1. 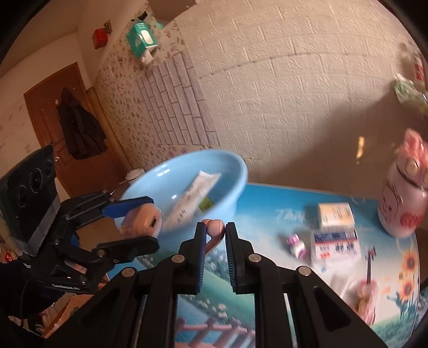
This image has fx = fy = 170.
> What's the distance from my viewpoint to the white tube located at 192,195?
293 mm.
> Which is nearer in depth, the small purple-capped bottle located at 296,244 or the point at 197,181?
The small purple-capped bottle located at 296,244.
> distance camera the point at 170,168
389 mm.
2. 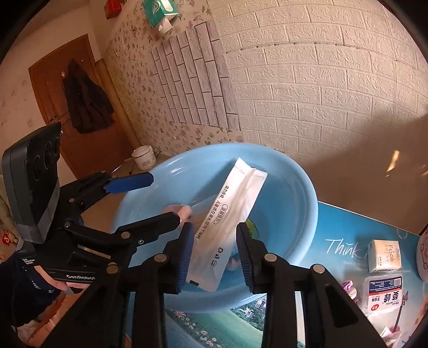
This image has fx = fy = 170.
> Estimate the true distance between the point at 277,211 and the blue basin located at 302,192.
60 mm.
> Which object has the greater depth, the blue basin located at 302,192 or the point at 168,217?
The blue basin located at 302,192.
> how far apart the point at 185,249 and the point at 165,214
47 mm.
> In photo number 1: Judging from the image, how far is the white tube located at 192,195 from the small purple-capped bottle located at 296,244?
193 mm.
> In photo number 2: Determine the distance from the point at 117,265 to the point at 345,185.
786 mm.
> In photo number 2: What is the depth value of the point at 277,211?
213 mm.
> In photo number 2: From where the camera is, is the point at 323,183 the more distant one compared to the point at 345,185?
Yes.
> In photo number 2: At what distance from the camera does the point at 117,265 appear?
67 mm.
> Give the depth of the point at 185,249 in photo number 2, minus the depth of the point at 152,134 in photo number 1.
-1199 mm.
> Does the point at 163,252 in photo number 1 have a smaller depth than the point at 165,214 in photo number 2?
No.
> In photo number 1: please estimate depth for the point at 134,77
945 mm.
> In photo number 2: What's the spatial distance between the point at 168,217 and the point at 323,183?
737 mm.
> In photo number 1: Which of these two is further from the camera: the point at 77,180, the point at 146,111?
The point at 77,180.
